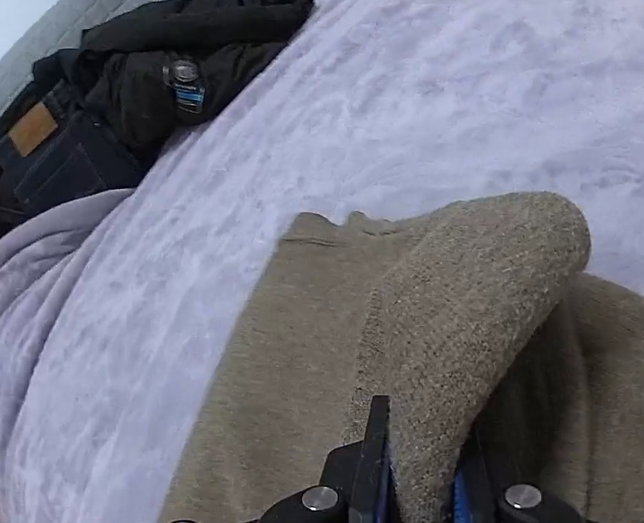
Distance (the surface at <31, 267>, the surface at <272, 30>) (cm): 56
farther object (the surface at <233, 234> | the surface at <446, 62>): surface at <233, 234>
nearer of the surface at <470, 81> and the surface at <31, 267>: surface at <470, 81>
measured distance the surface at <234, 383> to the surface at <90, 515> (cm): 25
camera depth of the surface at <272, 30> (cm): 63
